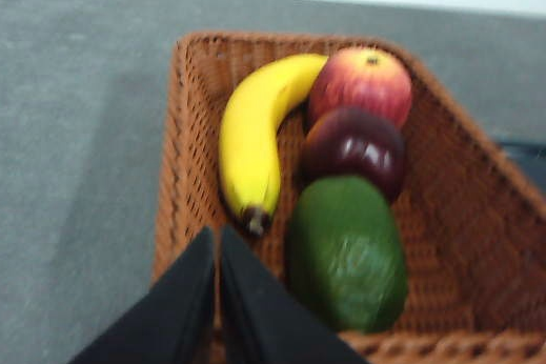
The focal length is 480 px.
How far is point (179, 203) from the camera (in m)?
0.217
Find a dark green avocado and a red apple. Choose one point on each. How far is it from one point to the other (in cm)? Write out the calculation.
Dark green avocado: at (346, 254), depth ≈ 21.0 cm
Red apple: at (361, 82), depth ≈ 31.8 cm
Difference in the image plane ≈ 9.4 cm
Depth difference = 31.8 - 21.0 = 10.8 cm
Distance = sqrt(difference in the image plane^2 + depth difference^2) = sqrt(9.4^2 + 10.8^2) = 14.3 cm
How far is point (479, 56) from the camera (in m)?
0.564
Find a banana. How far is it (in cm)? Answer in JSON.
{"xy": [254, 132], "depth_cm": 29.6}
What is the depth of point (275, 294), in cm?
8.7
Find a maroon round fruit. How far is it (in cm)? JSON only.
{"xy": [357, 148], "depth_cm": 27.2}
